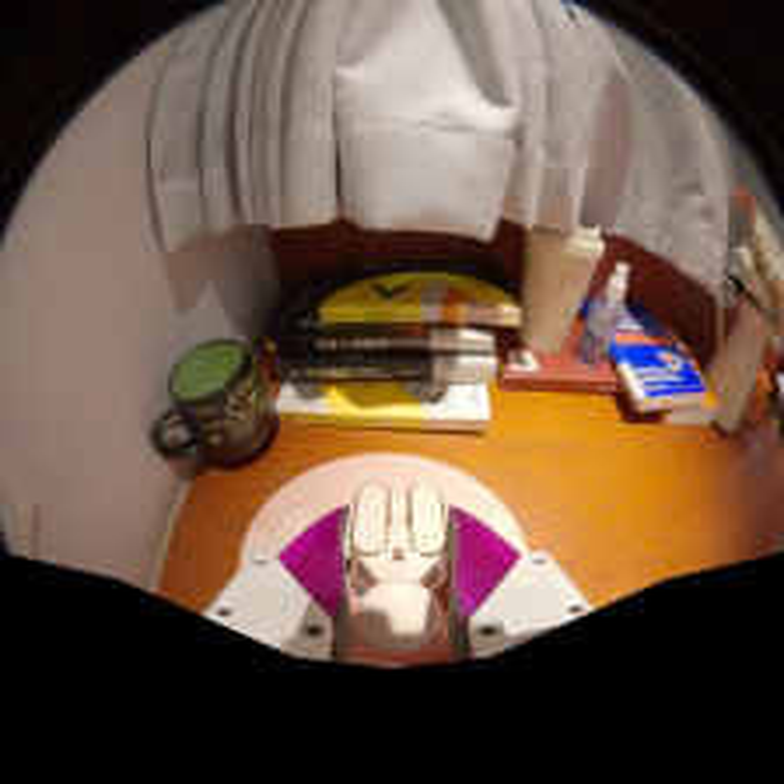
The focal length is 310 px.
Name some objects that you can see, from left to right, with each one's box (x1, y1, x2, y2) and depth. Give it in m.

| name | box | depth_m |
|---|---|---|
| black mug | [150, 340, 276, 466] | 0.211 |
| book | [262, 276, 497, 354] | 0.315 |
| book | [276, 382, 490, 430] | 0.297 |
| book | [276, 350, 497, 382] | 0.292 |
| book | [318, 256, 522, 326] | 0.307 |
| book | [497, 318, 623, 396] | 0.324 |
| beige tumbler | [518, 228, 606, 354] | 0.258 |
| clear spray bottle | [574, 262, 630, 368] | 0.263 |

